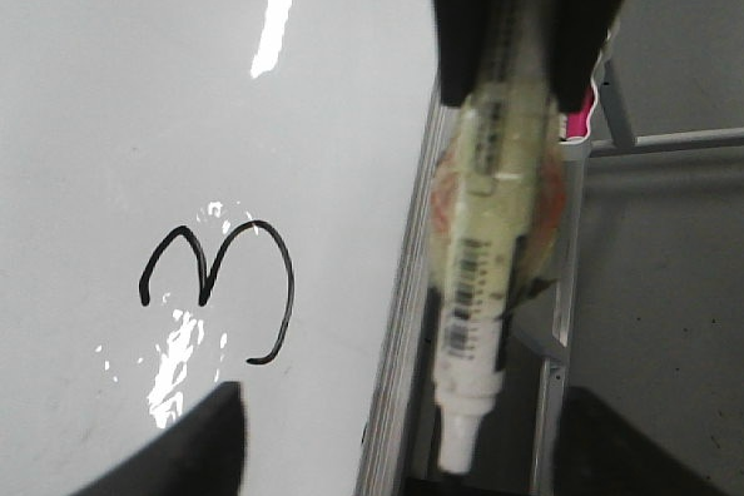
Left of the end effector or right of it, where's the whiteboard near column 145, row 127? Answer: Left
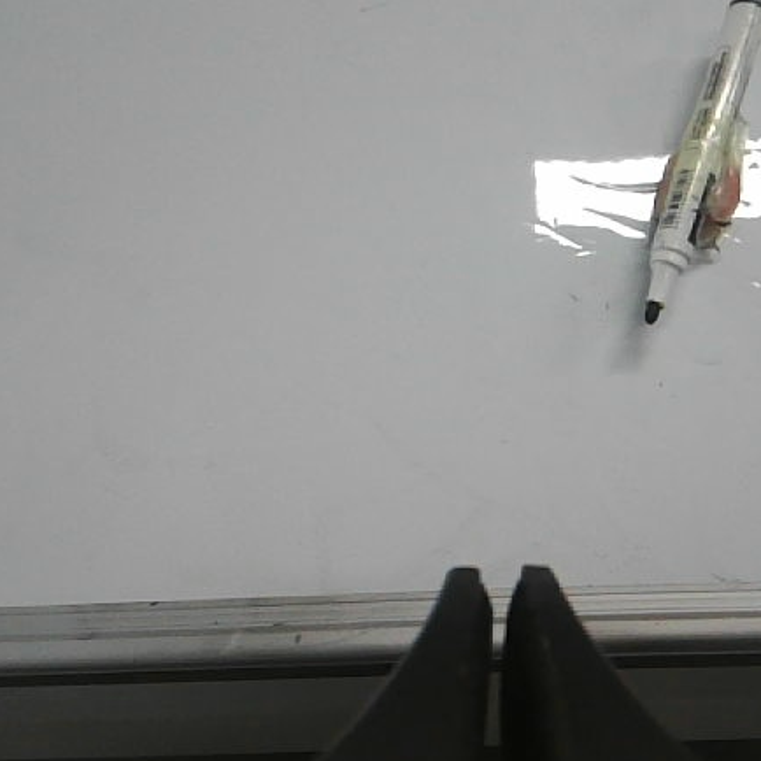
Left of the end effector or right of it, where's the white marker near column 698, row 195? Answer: Right
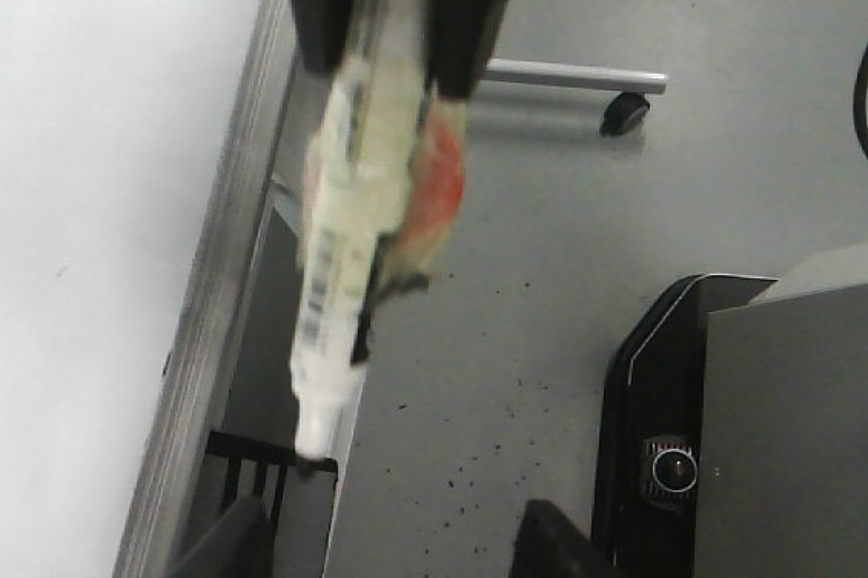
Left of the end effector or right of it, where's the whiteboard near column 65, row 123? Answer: Left
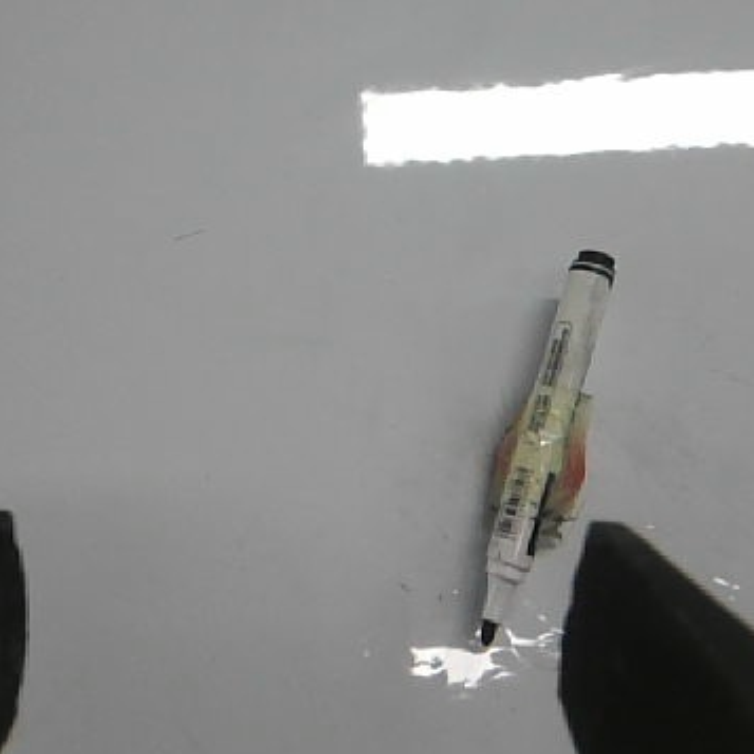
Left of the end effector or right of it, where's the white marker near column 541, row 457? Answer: Right
